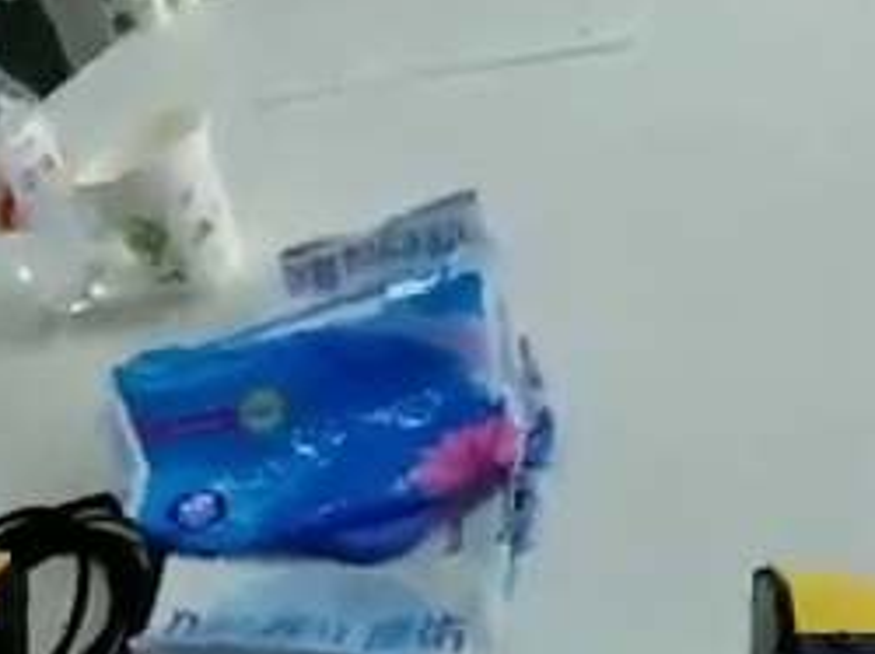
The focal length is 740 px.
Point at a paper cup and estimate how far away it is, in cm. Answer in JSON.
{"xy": [155, 194], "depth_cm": 34.1}
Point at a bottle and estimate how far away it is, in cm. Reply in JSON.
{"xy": [8, 159], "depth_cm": 35.5}
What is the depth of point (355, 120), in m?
0.509
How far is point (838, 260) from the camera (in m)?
0.256
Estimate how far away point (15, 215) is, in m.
0.365
